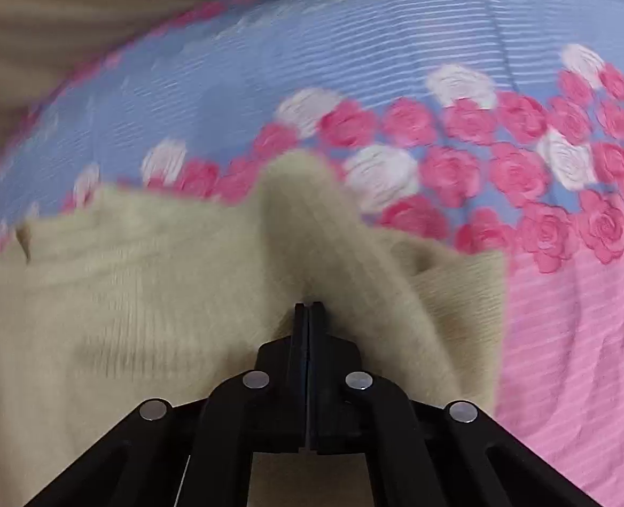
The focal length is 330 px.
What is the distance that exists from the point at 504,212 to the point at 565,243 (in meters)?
0.036

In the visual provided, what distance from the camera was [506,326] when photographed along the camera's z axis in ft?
0.403

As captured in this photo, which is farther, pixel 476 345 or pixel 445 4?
pixel 445 4

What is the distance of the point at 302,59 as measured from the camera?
0.196 metres

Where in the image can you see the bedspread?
[608,355]

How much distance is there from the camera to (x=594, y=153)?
127 mm

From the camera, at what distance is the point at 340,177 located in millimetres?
164

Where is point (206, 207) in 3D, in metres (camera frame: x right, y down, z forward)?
(-0.055, -0.023, 0.165)

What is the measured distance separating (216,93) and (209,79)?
0.022 m

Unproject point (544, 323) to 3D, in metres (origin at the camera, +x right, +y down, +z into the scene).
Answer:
(0.102, 0.033, 0.118)

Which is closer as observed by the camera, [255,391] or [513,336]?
[255,391]

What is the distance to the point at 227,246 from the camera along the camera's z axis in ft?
0.488

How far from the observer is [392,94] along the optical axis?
16.9 cm

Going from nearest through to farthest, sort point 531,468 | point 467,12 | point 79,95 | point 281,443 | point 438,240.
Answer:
1. point 531,468
2. point 281,443
3. point 438,240
4. point 467,12
5. point 79,95

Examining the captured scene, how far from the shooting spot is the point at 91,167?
0.232m

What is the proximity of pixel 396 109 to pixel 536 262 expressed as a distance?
10.9 cm

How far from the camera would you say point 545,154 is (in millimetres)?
136

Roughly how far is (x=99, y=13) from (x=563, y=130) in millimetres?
447
